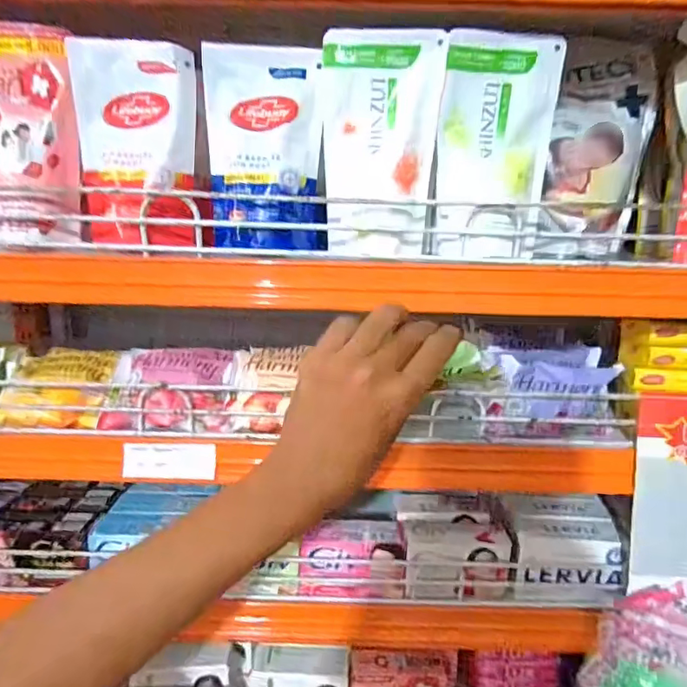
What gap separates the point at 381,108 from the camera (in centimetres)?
37.3

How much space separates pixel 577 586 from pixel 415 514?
0.150m

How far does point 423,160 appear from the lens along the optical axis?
379mm

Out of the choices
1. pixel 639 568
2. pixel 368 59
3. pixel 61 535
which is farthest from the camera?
pixel 61 535

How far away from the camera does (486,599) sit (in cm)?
45.8

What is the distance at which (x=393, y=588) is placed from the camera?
18.06 inches

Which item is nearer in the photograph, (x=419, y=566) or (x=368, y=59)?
(x=368, y=59)

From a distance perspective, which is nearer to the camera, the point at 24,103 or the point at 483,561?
the point at 24,103

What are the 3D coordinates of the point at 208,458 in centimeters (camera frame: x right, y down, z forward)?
(-11.0, 9.3, 42.3)

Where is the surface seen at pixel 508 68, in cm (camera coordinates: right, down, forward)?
(11.8, -19.6, 37.0)

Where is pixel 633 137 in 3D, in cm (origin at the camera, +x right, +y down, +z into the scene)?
(24.2, -17.2, 43.4)

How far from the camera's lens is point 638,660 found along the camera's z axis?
41.0cm

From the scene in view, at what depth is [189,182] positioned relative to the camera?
0.391 meters

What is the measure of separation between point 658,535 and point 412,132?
1.197 ft

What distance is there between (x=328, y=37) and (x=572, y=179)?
0.723 feet

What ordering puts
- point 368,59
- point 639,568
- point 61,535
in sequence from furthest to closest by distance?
point 61,535, point 639,568, point 368,59

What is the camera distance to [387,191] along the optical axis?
380mm

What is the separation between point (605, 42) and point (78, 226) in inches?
17.86

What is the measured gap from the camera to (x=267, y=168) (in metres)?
0.386

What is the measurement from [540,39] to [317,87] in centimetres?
16.1

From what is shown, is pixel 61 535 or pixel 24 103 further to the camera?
pixel 61 535

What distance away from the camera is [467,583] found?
44.9 cm

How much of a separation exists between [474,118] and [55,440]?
0.492m
